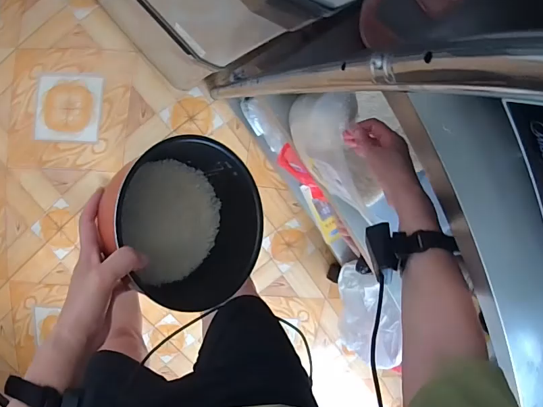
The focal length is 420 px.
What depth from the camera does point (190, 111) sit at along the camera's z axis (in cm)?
114.4

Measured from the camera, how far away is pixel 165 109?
112.0 cm

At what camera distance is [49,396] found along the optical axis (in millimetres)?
306

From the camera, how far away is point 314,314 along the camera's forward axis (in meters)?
1.384

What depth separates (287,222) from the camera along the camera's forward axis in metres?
1.329

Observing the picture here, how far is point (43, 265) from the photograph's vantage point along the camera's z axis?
3.590 ft

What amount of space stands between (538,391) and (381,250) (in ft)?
1.068

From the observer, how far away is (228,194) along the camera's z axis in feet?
1.753

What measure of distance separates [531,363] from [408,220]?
9.75 inches

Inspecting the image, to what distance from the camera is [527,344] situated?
0.404 meters

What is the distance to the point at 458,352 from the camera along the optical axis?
0.360m

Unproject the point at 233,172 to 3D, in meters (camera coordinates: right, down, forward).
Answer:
(-0.047, -0.039, 0.508)

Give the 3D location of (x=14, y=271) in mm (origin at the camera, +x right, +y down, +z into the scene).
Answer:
(-778, 181, 1072)

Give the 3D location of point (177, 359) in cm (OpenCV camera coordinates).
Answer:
(-30.7, 51.0, 126.6)
